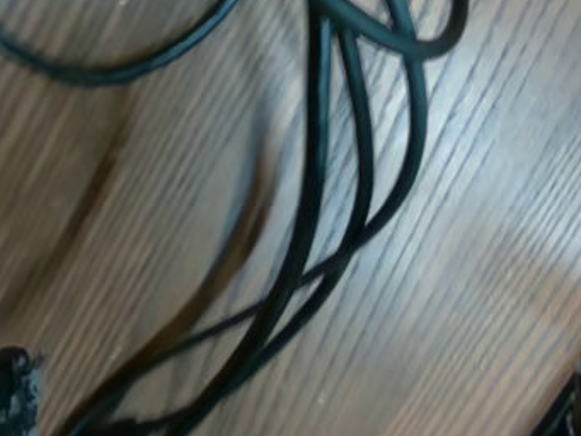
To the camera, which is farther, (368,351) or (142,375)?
(368,351)

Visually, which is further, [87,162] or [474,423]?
[474,423]

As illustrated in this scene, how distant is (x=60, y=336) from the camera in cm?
18.1

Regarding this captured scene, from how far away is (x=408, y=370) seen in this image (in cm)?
23.4

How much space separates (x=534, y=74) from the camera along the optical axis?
7.64 inches

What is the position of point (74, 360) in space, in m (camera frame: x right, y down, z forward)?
(-0.070, 0.046, 0.185)

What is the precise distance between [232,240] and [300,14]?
75 mm

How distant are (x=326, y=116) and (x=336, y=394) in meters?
0.120

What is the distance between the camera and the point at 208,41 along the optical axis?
15.7cm

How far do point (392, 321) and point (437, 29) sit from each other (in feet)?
0.366

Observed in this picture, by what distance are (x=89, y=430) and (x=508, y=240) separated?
0.172m

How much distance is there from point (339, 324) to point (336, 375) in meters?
0.024

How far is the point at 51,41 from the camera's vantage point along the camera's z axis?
146mm

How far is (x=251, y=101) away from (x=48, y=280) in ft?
0.269

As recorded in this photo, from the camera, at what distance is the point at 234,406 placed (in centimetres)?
21.3

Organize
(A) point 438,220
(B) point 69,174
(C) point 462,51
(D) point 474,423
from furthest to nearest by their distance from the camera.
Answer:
(D) point 474,423
(A) point 438,220
(C) point 462,51
(B) point 69,174

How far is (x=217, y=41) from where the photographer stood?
158mm

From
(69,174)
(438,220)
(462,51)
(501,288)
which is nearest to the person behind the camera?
(69,174)

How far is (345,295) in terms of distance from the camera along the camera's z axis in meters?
0.208

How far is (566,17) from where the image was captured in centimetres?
18.9

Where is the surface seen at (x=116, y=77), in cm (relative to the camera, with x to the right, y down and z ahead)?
(-4.8, -3.9, 15.3)

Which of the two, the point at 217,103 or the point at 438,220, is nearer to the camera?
the point at 217,103

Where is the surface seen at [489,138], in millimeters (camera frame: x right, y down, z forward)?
(74, -29, 200)
